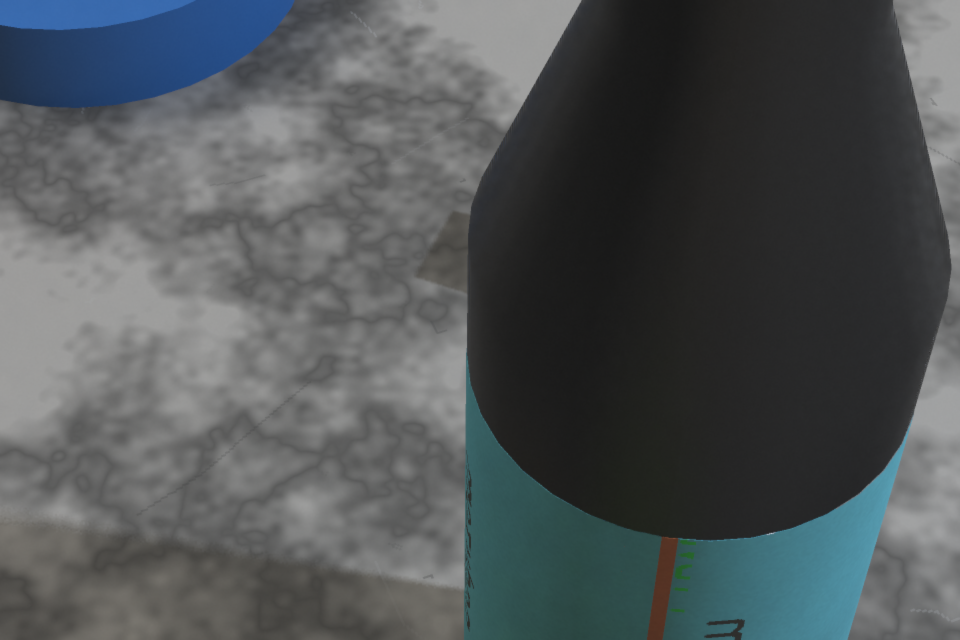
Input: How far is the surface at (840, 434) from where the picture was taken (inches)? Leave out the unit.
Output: 9.0
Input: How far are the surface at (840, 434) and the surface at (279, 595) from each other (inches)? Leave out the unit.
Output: 6.5
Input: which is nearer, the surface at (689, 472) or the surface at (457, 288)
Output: surface at (689, 472)
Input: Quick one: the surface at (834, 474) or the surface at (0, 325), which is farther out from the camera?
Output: surface at (0, 325)
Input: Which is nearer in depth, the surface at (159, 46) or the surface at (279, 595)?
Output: surface at (279, 595)
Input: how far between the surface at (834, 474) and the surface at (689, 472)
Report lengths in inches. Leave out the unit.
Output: 0.8
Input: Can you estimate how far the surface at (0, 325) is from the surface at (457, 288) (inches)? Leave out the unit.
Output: 3.8
